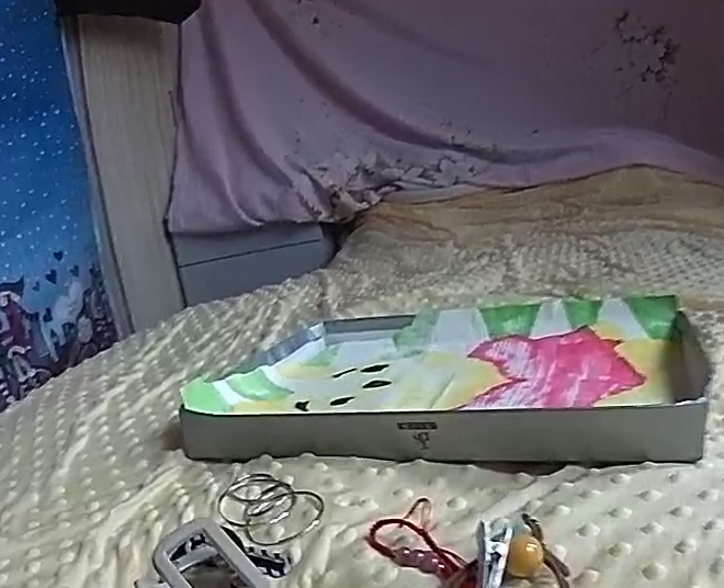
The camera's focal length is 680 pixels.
Of point (348, 41) and point (567, 138), the one farther from the camera is point (348, 41).
The range from the camera to point (101, 273) is 1.39 metres.
Comparing point (491, 302) and point (516, 77), the smaller distance from the camera belongs to point (491, 302).
The camera is separated from point (193, 100) by 1.79 metres.
The estimated depth of point (413, 166) from the camera is 1.59 metres.
